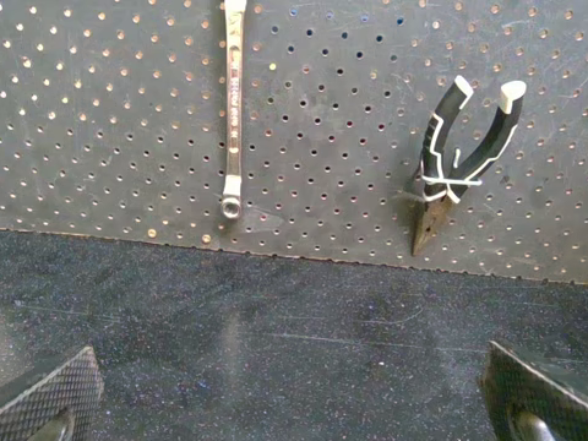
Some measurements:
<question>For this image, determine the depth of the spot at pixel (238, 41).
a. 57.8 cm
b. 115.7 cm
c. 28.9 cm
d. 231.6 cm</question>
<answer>c</answer>
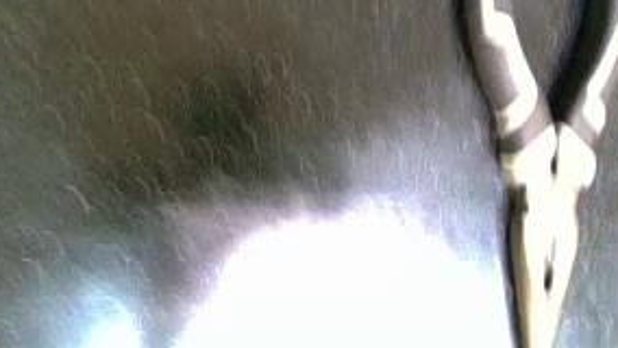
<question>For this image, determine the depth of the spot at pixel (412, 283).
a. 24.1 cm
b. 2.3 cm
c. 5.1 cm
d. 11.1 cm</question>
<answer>a</answer>
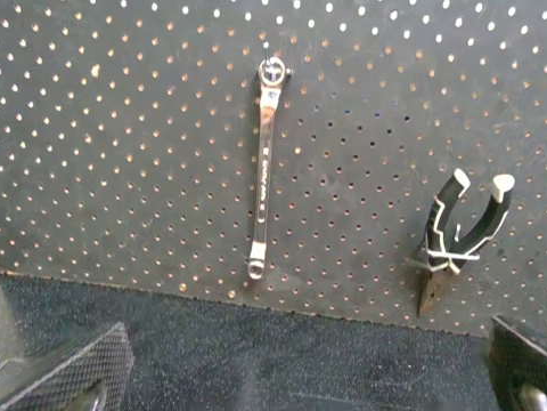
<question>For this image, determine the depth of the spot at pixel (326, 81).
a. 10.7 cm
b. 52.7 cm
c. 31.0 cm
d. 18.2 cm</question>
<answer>c</answer>
